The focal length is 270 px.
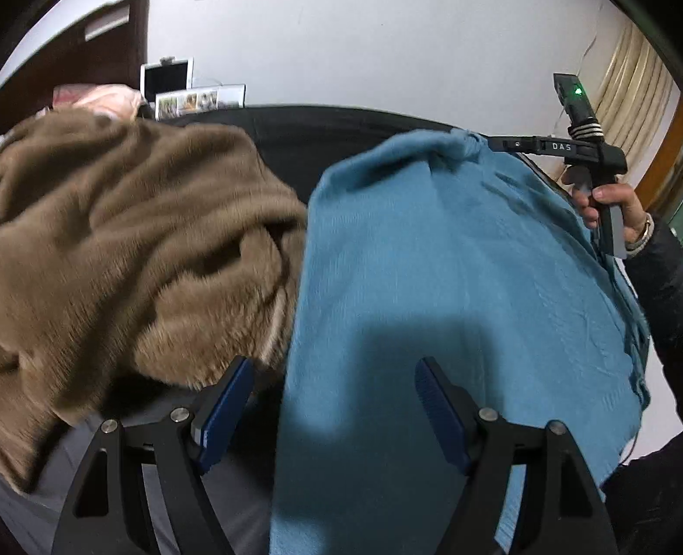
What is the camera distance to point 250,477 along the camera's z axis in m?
0.104

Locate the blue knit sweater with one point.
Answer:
[426, 254]

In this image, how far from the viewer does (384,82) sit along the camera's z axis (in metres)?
0.783

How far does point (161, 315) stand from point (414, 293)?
141 mm

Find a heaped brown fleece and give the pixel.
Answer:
(122, 211)

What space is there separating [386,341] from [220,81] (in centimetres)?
108.5

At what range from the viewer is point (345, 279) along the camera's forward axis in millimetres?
155

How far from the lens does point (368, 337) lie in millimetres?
139

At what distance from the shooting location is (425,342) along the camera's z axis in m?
0.141

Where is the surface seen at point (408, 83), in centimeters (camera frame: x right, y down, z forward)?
(25.2, -72.2, 78.0)

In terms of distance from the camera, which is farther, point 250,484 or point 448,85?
point 448,85

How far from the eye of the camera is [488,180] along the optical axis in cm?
27.1

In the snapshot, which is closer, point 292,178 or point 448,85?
point 292,178

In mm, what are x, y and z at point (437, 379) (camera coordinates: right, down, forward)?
(35, 37, 89)

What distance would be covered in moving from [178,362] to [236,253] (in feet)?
0.217

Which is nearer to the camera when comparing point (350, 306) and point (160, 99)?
point (350, 306)

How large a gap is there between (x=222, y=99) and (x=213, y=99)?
2.9 centimetres

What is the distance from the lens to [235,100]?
1.983 feet

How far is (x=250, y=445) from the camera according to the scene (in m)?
0.114
